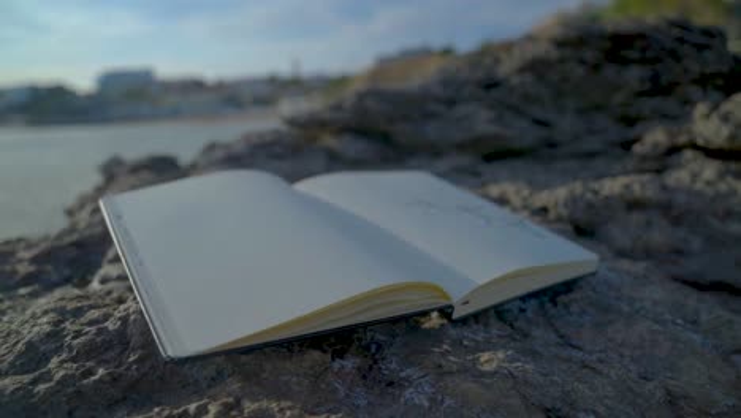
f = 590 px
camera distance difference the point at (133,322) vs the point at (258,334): 0.04 m.
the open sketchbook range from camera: 0.32 m.
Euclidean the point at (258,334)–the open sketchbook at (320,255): 0.06 m.
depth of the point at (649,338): 0.34 m.
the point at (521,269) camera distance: 0.34 m.
